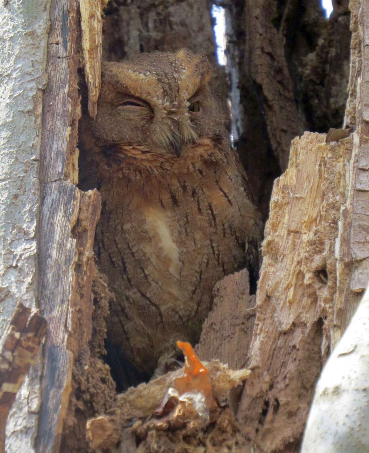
**Question:** which is nearer, the owl at <163, 203> or point <301, 221>
**Answer:** Point <301, 221>, it seems.

**Question:** What's the depth of point <60, 181> in this frame?
**Answer:** Close to 44.7 cm.

**Question:** Between point <69, 298> and point <144, 133>, what's closest to the camera?
**Answer:** point <69, 298>

